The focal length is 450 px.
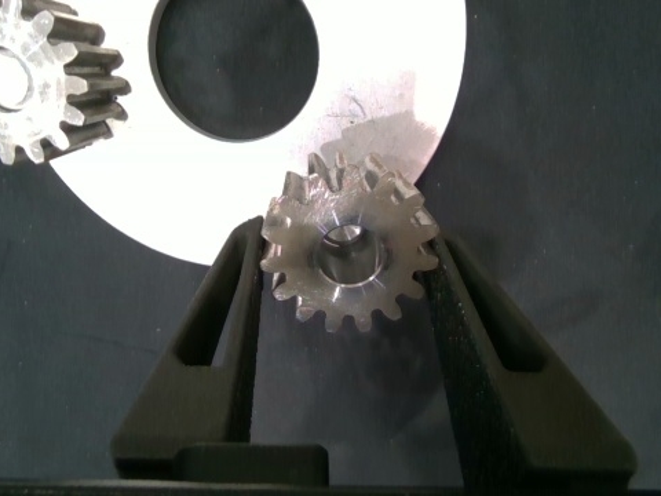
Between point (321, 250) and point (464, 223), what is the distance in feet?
0.24

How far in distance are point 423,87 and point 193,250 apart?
0.303 ft

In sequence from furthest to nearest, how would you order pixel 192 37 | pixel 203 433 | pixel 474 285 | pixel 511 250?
pixel 511 250 → pixel 192 37 → pixel 474 285 → pixel 203 433

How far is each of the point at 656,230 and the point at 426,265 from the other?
11.5cm

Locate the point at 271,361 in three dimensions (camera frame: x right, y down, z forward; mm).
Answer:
(-24, 46, 180)

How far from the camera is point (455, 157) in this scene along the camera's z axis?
0.15m

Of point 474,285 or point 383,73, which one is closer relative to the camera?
point 474,285

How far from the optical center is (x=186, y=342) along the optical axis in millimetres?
81

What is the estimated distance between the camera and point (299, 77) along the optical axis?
139 millimetres

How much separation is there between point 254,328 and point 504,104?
110 millimetres

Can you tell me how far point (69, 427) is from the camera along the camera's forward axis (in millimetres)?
185

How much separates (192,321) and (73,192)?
9.5cm

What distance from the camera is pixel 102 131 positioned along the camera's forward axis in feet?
0.41

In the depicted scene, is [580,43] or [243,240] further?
[580,43]

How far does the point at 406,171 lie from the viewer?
0.483 ft

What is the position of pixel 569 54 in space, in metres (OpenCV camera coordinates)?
(0.075, -0.061, 0.144)

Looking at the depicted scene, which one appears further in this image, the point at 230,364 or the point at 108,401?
the point at 108,401

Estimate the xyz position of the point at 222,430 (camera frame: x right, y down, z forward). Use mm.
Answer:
(-16, 27, 66)

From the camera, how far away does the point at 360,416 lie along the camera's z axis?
0.19 meters

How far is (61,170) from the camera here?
0.14 m

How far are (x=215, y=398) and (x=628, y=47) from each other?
161 millimetres

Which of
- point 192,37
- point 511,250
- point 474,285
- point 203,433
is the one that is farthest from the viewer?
point 511,250

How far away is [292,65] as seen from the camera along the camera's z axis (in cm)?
13.8
